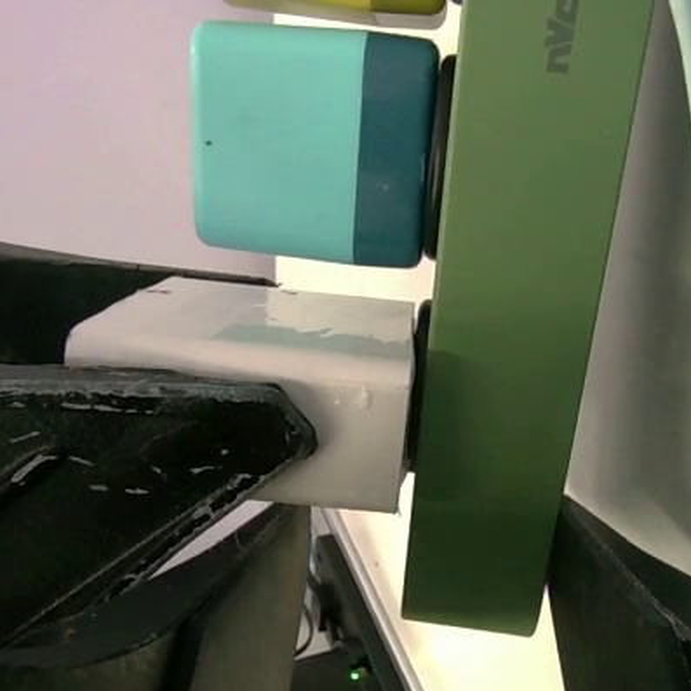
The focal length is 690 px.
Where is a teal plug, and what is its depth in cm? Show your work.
Position in the image: (310, 117)
Edges: (194, 133), (428, 153)
Span in the image = sqrt((428 - 194)^2 + (153 - 133)^2) = 235 px
Physical span: about 4.1 cm
Depth = focal length * physical span / span in the image = 690 * 4.1 / 235 = 12.0 cm
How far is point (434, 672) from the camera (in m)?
0.312
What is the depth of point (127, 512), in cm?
10.5
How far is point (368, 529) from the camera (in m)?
0.371
